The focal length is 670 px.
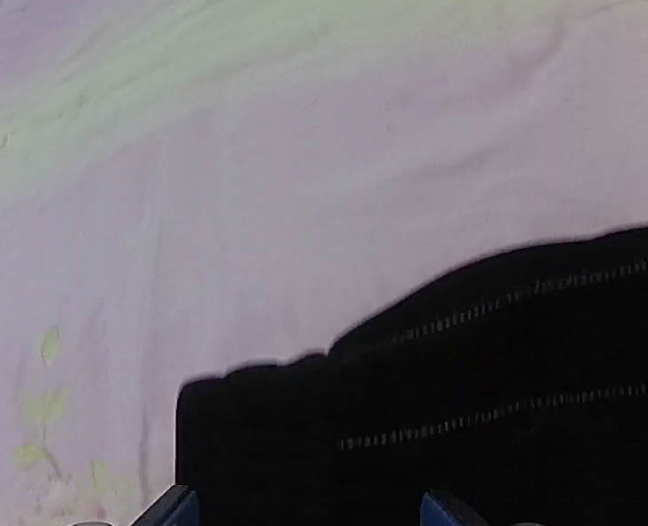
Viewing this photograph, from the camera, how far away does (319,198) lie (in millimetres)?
359

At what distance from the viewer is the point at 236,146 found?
0.410m

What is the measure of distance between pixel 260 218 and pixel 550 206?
15.7 centimetres

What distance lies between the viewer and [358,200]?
348mm

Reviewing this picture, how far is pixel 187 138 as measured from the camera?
0.434 m

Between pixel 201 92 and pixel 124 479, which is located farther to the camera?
pixel 201 92

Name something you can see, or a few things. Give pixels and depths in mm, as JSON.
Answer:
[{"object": "pink bedsheet", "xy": [305, 59], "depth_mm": 441}]

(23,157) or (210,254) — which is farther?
(23,157)

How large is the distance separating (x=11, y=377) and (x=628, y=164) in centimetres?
36.8

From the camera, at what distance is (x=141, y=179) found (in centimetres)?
42.5

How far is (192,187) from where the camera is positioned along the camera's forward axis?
40.1cm

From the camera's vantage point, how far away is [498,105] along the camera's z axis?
35.9cm

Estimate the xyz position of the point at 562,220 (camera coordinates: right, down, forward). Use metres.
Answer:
(0.114, -0.022, 0.299)

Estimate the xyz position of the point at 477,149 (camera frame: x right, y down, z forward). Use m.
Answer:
(0.082, -0.062, 0.343)

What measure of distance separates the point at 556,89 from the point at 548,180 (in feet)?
0.234

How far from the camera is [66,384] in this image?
1.115ft

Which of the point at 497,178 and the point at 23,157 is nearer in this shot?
the point at 497,178

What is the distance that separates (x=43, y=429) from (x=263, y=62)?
28.9cm
